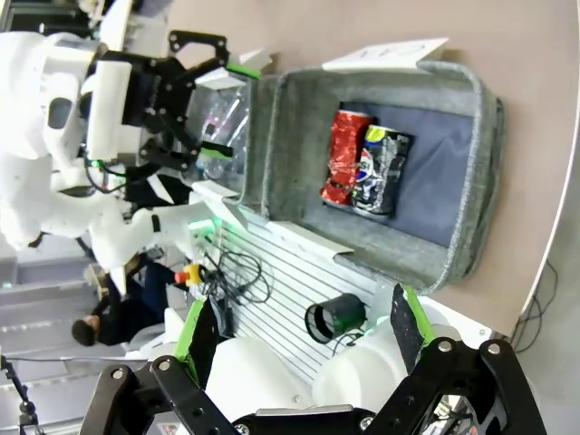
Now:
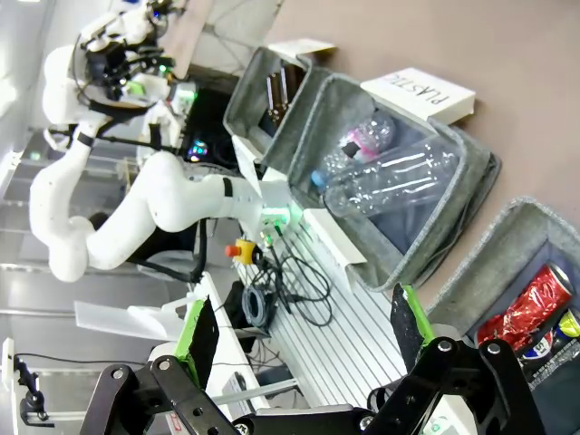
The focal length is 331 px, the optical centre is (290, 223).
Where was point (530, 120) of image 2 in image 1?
[308, 44]
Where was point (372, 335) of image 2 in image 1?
[302, 283]
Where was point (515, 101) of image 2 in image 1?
[296, 40]
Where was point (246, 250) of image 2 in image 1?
[193, 272]
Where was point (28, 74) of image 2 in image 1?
out of view
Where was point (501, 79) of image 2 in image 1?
[285, 32]
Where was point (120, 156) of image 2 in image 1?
[84, 265]
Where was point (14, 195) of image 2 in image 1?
out of view
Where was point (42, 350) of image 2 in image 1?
out of view
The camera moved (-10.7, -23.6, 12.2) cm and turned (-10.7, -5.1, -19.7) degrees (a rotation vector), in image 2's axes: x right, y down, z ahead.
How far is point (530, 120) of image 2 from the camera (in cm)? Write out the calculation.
Same point in image 1: (308, 44)
Lens distortion: too large to triangulate
Depth by eye ≈ 32.1 cm
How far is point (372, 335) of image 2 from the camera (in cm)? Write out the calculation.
Same point in image 1: (302, 283)
Lens distortion: too large to triangulate
Depth by eye ≈ 68.9 cm
